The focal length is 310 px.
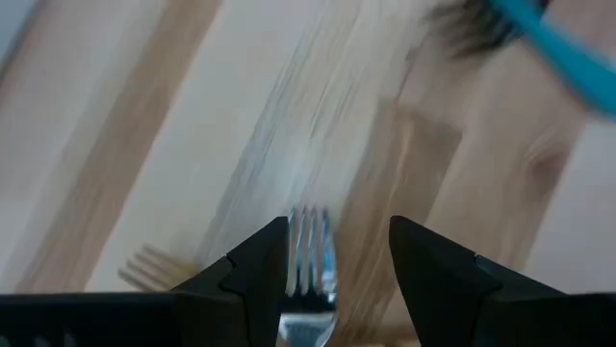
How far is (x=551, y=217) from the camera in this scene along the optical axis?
0.420 ft

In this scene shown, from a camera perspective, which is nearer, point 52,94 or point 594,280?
point 594,280

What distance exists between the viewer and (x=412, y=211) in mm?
134

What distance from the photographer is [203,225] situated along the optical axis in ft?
0.473

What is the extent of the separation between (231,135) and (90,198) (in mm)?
77

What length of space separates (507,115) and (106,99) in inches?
7.47

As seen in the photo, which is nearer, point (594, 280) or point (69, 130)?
point (594, 280)

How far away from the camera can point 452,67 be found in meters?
0.138

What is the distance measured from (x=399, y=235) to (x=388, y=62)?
84 mm

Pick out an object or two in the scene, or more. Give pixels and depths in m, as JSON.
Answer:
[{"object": "silver fork", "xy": [310, 280], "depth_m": 0.133}]

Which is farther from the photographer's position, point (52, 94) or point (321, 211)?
point (52, 94)

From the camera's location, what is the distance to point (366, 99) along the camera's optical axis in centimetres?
14.1

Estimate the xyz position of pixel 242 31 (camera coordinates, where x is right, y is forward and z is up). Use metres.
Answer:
(-0.034, 0.151, 0.071)

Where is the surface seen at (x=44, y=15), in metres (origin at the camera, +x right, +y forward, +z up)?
(-0.141, 0.164, 0.085)

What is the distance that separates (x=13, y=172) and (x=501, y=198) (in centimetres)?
23.4

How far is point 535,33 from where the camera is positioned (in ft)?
0.438

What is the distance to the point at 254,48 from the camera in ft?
0.490

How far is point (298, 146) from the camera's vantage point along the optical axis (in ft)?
0.468
